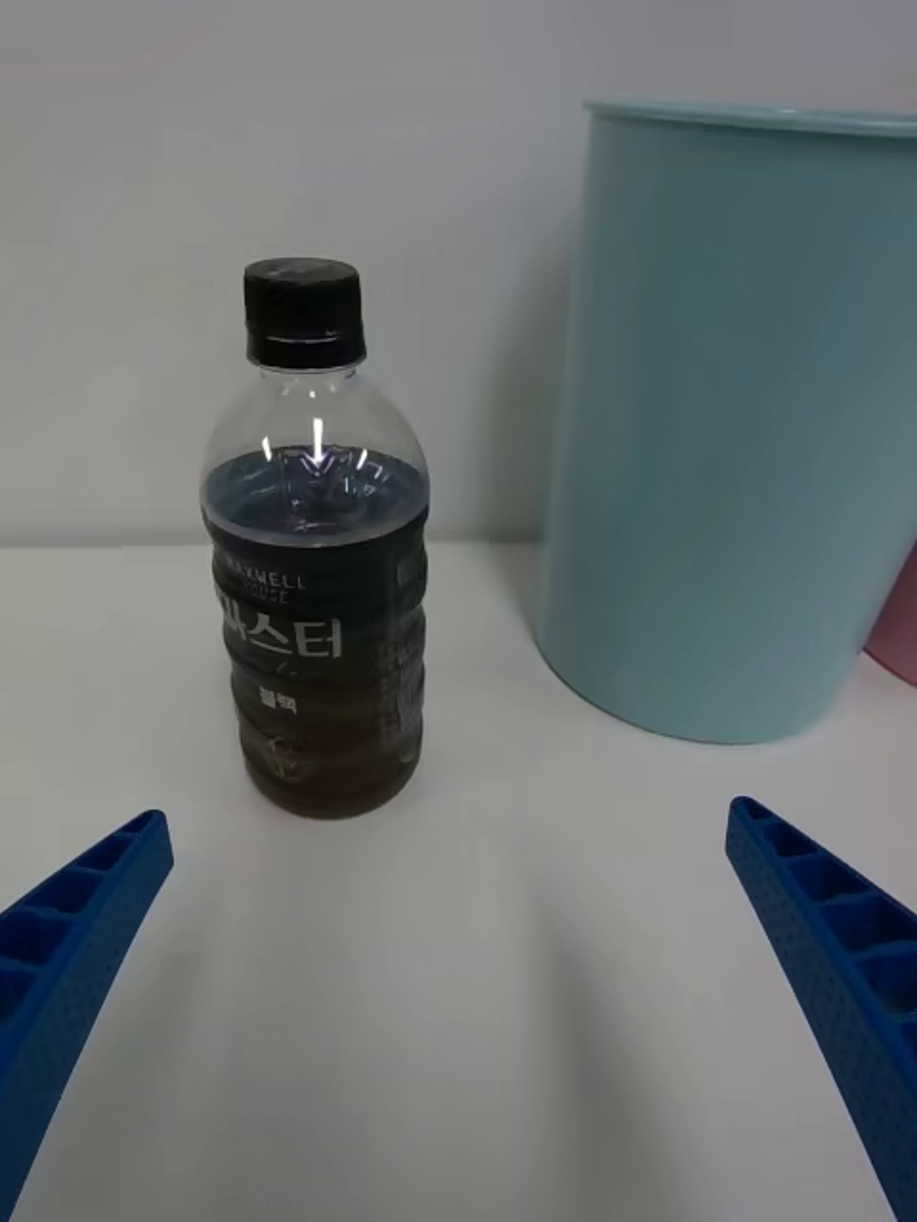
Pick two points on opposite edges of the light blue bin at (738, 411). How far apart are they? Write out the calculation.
Actual span: about 22.6 cm
Edge pixels: (709, 743), (773, 111)
Span in pixels = sqrt((773 - 709)^2 + (743 - 111)^2) = 635 px
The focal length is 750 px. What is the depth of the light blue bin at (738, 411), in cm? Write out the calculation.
Distance from the camera = focal length * actual span / span in pixels = 750 * 22.6 / 635 = 26.7 cm
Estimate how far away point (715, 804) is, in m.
0.29
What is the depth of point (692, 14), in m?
0.31
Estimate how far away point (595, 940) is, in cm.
23.6
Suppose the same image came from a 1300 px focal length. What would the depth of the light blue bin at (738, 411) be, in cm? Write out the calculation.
Distance from the camera = focal length * actual span / span in pixels = 1300 * 22.6 / 635 = 46.3 cm
